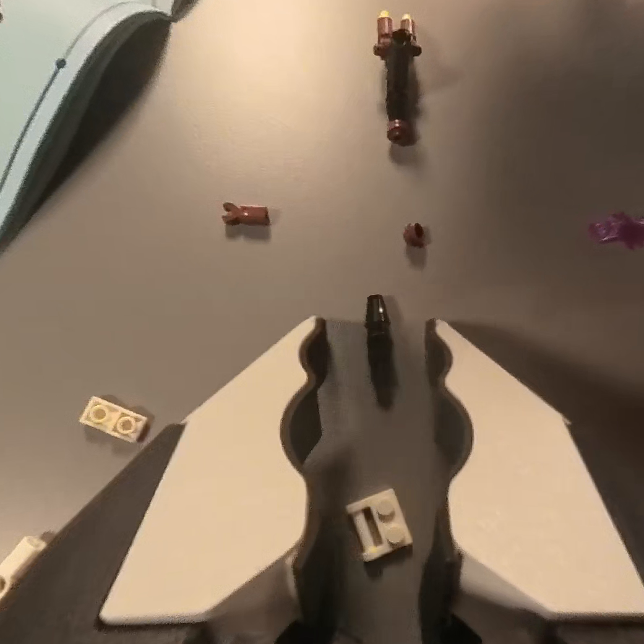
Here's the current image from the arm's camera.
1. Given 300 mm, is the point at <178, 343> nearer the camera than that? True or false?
true
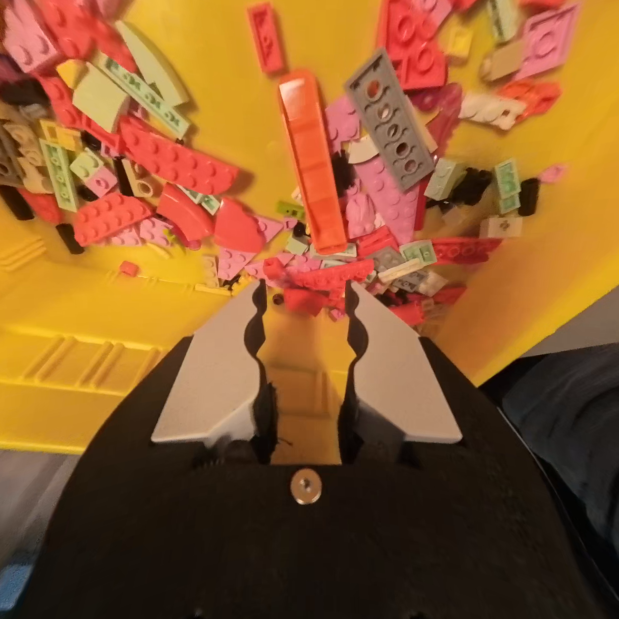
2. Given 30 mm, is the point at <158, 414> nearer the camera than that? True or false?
false
